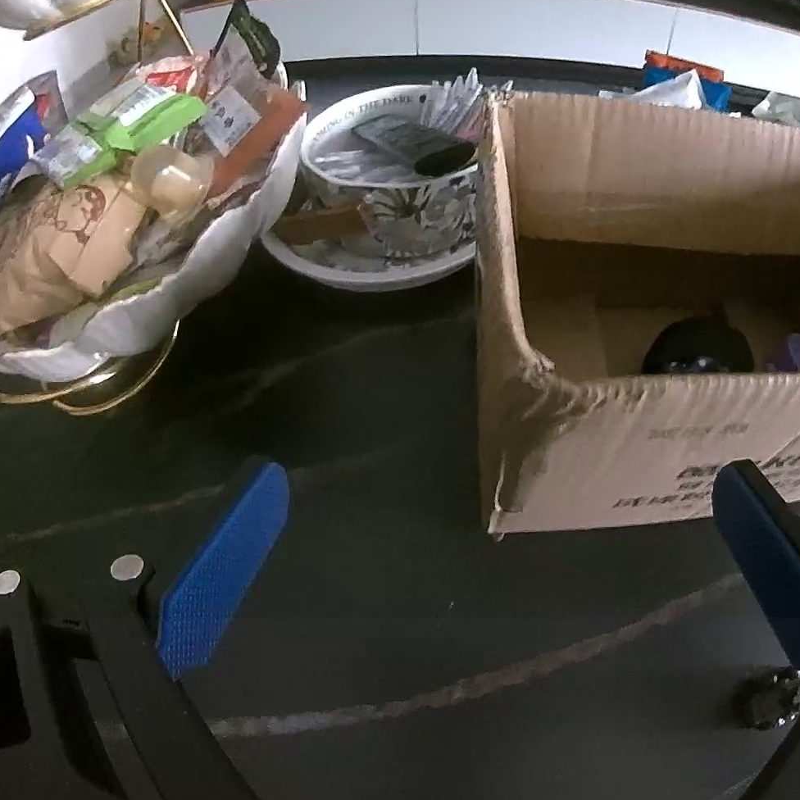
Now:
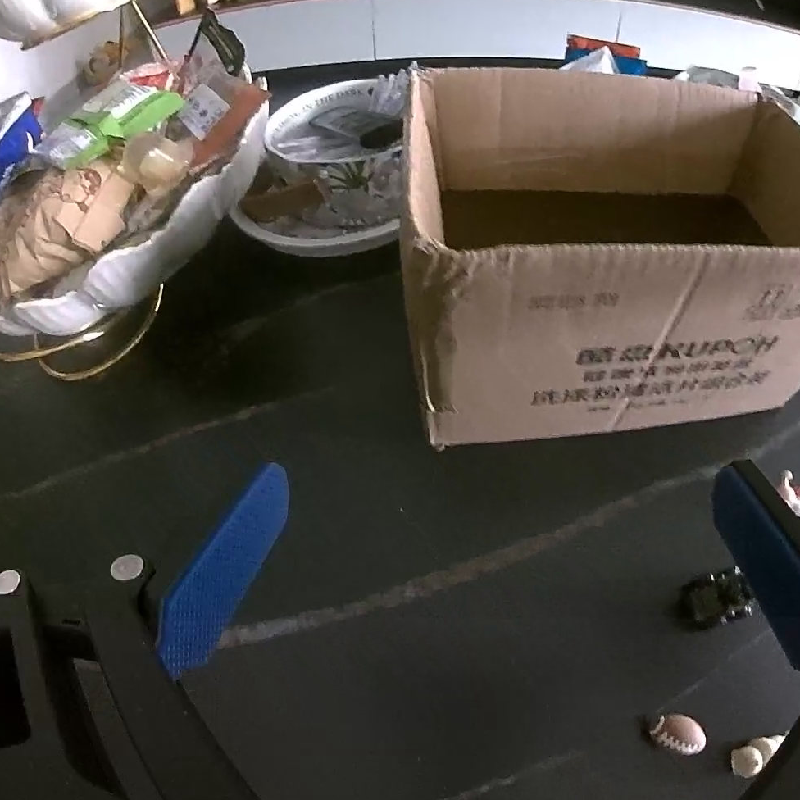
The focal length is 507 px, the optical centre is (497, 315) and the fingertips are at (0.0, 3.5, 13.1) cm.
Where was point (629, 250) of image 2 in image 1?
[778, 382]
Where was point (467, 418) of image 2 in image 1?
[536, 516]
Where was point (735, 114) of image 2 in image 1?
out of view
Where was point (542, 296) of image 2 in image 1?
[665, 428]
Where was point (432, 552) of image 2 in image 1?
[484, 651]
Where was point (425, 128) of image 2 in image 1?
[504, 171]
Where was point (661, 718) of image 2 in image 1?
out of view
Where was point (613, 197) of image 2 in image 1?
[703, 256]
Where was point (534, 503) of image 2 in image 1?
[597, 600]
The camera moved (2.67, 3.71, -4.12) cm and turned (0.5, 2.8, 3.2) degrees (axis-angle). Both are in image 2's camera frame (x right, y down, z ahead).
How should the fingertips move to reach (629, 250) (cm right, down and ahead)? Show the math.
Match in image 1: (778, 382)
Lens distortion: too large to triangulate
Depth ≈ 16.6 cm
Right of the camera = (x - centre x) · depth / focal length = (629 - 497) · 16.6 / 507 = 4.3 cm
Down from the camera = (y - centre y) · depth / focal length = (250 - 315) · 16.6 / 507 = -2.1 cm
Offset = (right, down, depth) - fingertips = (4.3, -2.1, 16.6) - (0.0, 3.5, 13.1) = (4.3, -5.6, 3.5) cm
Between the fingers? no
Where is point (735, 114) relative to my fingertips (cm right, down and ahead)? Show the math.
Match in image 1: out of view, so can't triangulate
Depth ≈ 27.8 cm
Right of the camera ≈ 15.1 cm
Down from the camera ≈ -12.8 cm
Offset = (right, down, depth) - fingertips = (15.1, -12.8, 27.8) - (0.0, 3.5, 13.1) = (15.1, -16.3, 14.7) cm
Between the fingers? no
